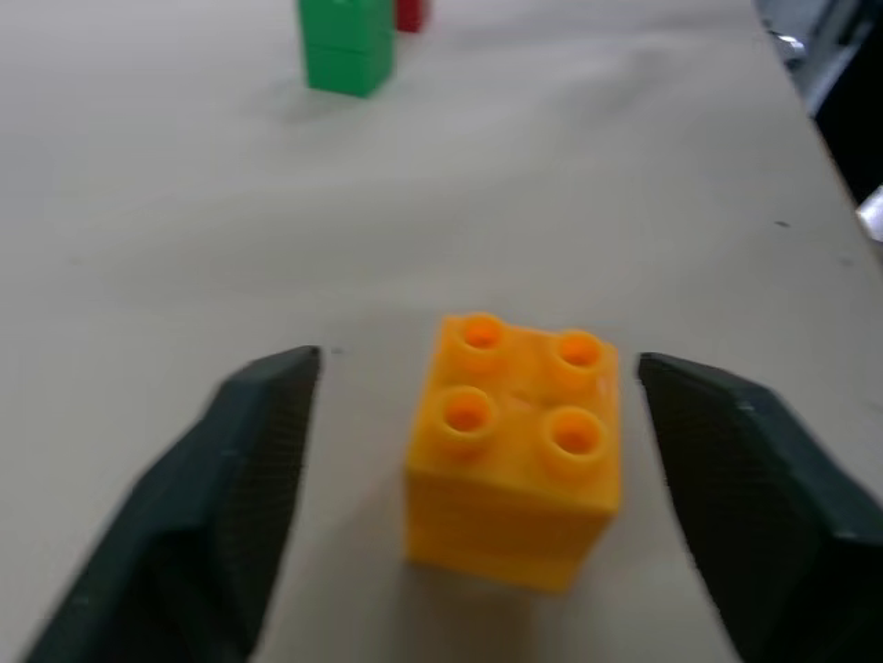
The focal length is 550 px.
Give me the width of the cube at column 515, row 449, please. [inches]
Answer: 1.3 inches.
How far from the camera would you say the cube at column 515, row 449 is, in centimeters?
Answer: 8.7 centimeters.
